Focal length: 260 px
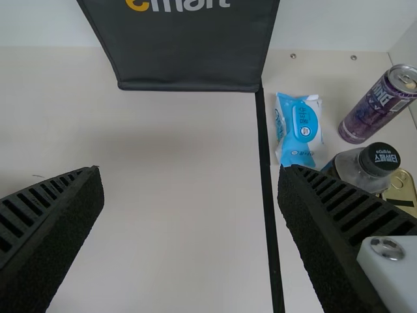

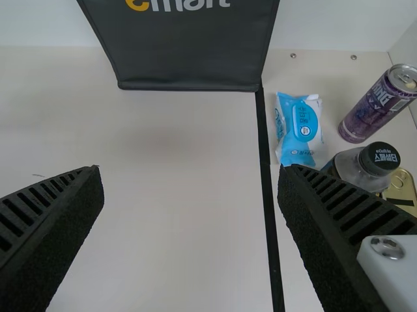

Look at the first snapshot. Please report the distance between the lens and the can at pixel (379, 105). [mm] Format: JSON {"estimate_mm": 390}
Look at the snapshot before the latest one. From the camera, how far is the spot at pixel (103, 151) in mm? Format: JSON {"estimate_mm": 481}
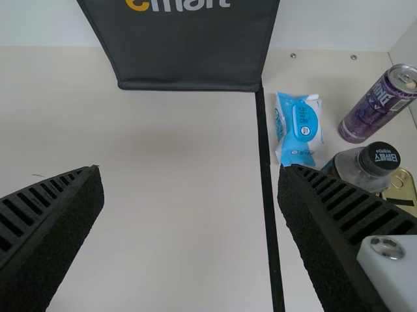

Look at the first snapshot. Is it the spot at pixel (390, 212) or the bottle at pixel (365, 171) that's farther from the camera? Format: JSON {"estimate": "bottle at pixel (365, 171)"}
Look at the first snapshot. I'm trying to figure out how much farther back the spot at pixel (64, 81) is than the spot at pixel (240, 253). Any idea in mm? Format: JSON {"estimate_mm": 142}
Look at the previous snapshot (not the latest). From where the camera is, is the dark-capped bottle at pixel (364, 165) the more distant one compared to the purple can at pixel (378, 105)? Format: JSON {"estimate": false}
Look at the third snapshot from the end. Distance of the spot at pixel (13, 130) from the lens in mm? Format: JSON {"estimate_mm": 498}
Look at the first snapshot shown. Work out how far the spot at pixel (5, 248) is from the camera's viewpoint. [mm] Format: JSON {"estimate_mm": 67}
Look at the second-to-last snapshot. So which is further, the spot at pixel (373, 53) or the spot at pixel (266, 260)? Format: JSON {"estimate": "spot at pixel (373, 53)"}
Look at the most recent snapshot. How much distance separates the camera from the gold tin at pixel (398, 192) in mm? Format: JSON {"estimate_mm": 444}
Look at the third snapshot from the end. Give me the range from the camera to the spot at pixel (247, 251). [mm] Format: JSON {"estimate_mm": 410}
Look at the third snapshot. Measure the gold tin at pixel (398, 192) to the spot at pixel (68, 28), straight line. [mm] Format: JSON {"estimate_mm": 735}
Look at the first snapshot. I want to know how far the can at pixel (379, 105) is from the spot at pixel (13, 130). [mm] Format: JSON {"estimate_mm": 656}
